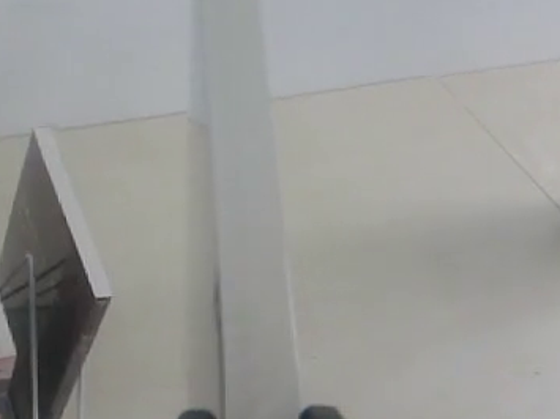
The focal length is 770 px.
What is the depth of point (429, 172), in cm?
96.3
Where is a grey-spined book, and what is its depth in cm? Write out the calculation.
Pixel: (48, 229)
Edges: (39, 129), (66, 400)
Apparent size = √((66 - 39)² + (400 - 129)²) = 272 px
Actual size ≈ 18.4 cm
Depth = focal length · actual size / apparent size = 770 · 18.4 / 272 = 52.1 cm
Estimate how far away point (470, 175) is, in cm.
98.2
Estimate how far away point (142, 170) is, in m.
0.824
